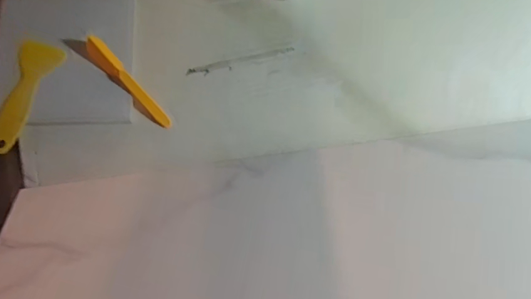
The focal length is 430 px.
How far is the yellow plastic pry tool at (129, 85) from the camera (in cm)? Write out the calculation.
Edges: (87, 36), (167, 128)
True span parallel to the image plane ≈ 12.7 cm
Apparent span = √((167 − 87)² + (128 − 36)²) = 122 px
Distance = focal length × true span ÷ apparent span = 430 × 12.7 ÷ 122 = 44.8 cm
